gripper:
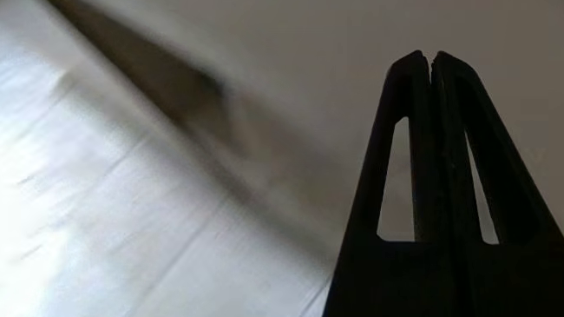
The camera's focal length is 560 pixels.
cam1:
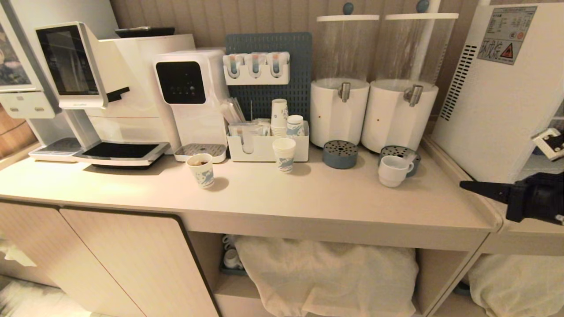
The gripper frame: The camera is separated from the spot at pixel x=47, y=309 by 1.5 m.
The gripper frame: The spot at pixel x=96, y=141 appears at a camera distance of 1.7 m.
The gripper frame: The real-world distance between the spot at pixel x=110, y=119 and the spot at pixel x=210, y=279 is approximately 0.6 m.
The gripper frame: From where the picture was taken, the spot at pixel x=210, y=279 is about 1.4 m away.
